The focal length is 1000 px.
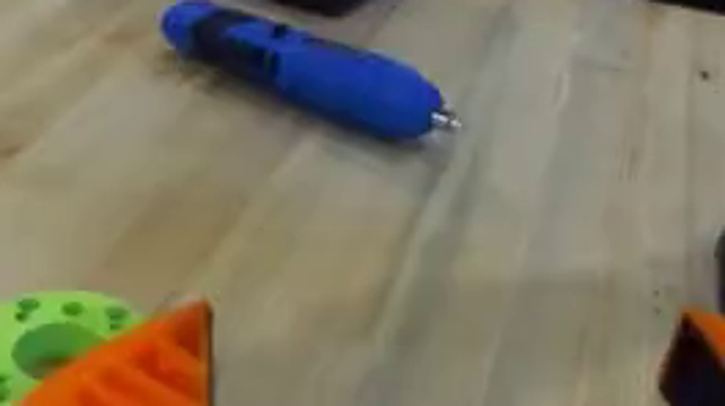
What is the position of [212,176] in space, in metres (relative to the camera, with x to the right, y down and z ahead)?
(-0.085, -0.015, 0.566)

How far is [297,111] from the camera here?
655 millimetres

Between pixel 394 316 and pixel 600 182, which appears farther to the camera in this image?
pixel 600 182

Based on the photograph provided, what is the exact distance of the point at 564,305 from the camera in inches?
20.20

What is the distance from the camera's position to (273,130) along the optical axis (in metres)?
0.63

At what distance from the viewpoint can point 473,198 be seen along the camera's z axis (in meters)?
0.59

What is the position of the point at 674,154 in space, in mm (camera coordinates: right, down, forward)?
(197, -29, 684)

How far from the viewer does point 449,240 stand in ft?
1.80

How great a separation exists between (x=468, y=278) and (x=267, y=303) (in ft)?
0.36

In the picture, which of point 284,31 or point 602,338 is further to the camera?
point 284,31

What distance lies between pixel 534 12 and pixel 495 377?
0.49 m

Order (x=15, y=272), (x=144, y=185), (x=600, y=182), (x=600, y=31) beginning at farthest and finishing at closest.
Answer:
(x=600, y=31), (x=600, y=182), (x=144, y=185), (x=15, y=272)

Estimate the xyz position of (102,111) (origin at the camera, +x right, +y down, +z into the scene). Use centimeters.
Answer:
(-16.1, -5.8, 61.4)

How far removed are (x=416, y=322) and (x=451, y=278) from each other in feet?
0.15

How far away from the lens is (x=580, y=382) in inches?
18.23

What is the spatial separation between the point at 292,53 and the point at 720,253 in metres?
0.27

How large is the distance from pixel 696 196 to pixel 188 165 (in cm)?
30.5

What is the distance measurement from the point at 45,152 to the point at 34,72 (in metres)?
0.11

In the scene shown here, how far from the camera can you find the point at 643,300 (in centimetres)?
53.0

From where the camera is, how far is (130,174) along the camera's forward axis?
55.4 cm

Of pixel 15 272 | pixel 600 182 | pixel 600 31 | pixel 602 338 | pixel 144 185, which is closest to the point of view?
pixel 15 272

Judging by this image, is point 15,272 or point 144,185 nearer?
point 15,272

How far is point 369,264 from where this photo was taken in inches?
20.28
